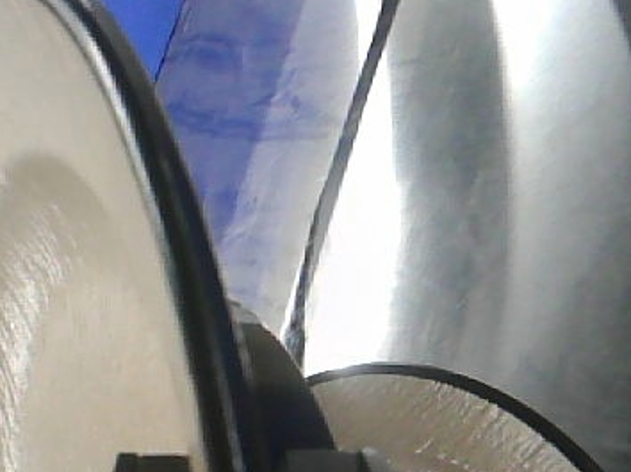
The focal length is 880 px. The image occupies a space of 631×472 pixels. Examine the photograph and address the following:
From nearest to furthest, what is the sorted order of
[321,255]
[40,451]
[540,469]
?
[40,451], [540,469], [321,255]

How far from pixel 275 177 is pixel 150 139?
47.7cm

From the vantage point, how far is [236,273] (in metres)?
0.57

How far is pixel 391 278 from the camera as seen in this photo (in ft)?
1.49

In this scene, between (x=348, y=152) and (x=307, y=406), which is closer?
(x=307, y=406)

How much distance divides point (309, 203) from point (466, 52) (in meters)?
0.12

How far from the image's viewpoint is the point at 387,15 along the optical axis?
1.838 ft

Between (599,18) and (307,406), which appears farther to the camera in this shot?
(599,18)

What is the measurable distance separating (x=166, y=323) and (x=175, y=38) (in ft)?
2.32

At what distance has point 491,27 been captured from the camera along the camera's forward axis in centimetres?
47.8

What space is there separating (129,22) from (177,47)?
50mm

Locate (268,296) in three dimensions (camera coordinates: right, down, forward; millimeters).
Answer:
(-28, 37, 530)

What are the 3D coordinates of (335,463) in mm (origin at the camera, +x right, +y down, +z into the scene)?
(3, 28, 106)

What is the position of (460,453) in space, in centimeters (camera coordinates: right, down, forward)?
(5.1, 7.7, 31.6)

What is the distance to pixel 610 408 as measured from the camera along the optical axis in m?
0.34

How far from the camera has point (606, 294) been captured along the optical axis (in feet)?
1.17

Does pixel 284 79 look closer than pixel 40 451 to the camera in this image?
No

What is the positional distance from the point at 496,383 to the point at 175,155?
298mm

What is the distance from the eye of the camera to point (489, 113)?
0.45 metres

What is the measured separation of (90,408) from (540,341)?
0.22 m

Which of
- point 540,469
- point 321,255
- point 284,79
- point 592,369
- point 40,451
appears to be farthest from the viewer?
point 284,79

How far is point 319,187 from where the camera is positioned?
21.11 inches

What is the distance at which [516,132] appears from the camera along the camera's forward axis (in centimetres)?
43.3
